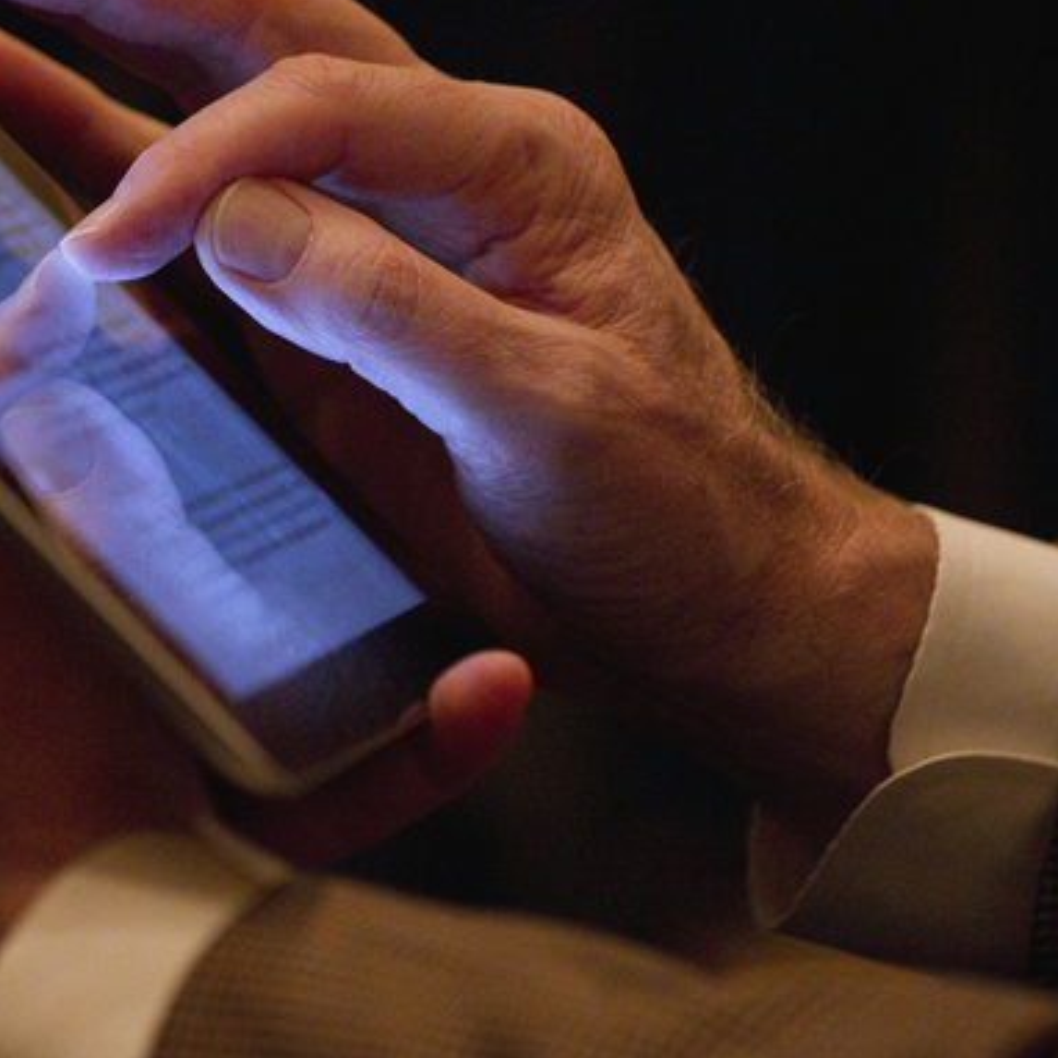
**What's the depth of the tablet near (12,347) in this frame? Don't use digits.**
Fourteen inches

**Looking at this photo, what's the depth of the white shirt cuff near (954,774)? Don't use digits.**
Sixteen inches

